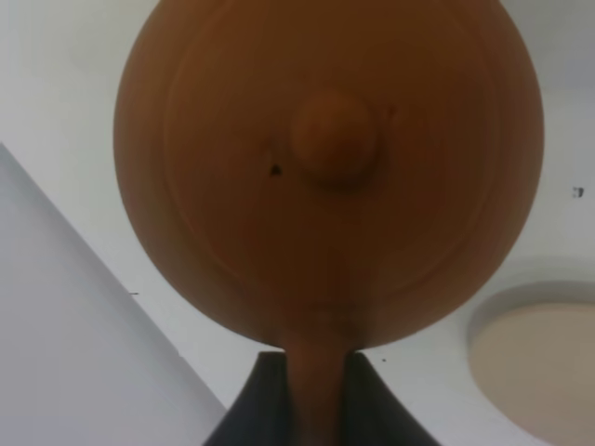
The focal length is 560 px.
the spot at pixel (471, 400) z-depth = 0.312 m
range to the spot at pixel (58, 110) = 0.282 m
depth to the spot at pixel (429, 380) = 0.315 m
